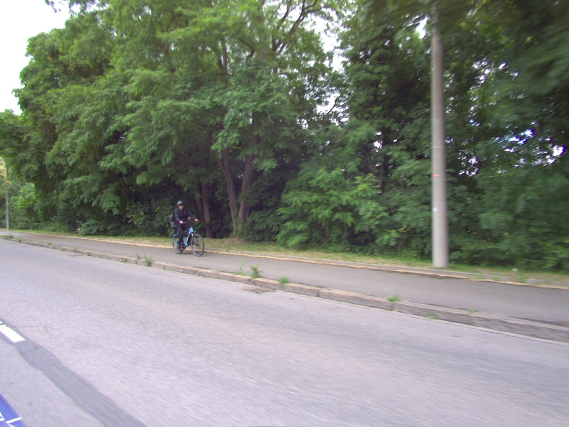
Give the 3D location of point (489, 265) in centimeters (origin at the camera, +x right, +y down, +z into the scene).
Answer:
(482, 120, 864)

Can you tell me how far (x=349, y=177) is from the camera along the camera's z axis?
39.7ft

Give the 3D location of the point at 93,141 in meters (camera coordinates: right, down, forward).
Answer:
(-9.44, -3.45, 17.06)

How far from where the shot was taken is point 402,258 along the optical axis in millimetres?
9754

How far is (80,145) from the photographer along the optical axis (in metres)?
16.7

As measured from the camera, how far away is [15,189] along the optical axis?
3507 centimetres

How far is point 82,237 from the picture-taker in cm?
2248

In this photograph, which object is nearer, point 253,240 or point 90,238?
point 253,240

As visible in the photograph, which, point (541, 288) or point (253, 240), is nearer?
point (541, 288)

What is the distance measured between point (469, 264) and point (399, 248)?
6.29 ft

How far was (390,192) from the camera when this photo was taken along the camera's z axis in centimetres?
1072

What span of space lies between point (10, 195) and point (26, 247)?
24.7 metres

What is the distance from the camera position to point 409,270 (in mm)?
7945

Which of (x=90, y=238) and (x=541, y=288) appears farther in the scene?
(x=90, y=238)

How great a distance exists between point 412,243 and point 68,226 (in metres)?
29.1

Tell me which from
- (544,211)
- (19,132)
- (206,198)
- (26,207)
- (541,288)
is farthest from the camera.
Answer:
(26,207)

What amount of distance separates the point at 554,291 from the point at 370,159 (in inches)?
290

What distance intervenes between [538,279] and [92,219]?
2413 cm

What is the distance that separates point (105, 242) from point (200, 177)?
7328 millimetres

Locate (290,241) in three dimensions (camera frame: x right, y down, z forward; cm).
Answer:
(17, 85, 1113)

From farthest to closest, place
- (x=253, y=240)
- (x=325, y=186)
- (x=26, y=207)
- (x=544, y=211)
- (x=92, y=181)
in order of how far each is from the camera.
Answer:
(x=26, y=207) → (x=92, y=181) → (x=253, y=240) → (x=325, y=186) → (x=544, y=211)

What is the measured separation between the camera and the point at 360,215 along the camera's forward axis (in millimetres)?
10660

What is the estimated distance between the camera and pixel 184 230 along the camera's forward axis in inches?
467
